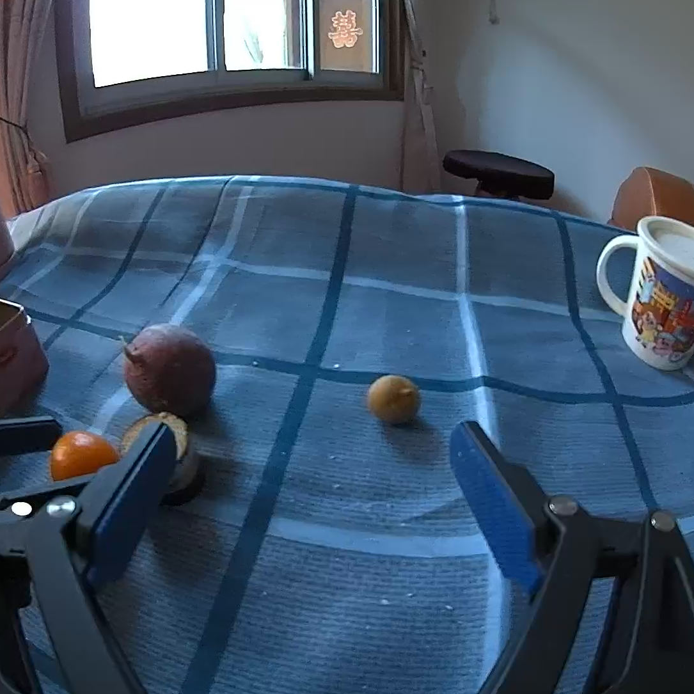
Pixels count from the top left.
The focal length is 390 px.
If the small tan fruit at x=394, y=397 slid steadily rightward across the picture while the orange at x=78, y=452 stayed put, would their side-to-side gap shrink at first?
No.
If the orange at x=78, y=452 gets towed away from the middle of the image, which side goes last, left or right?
Right.
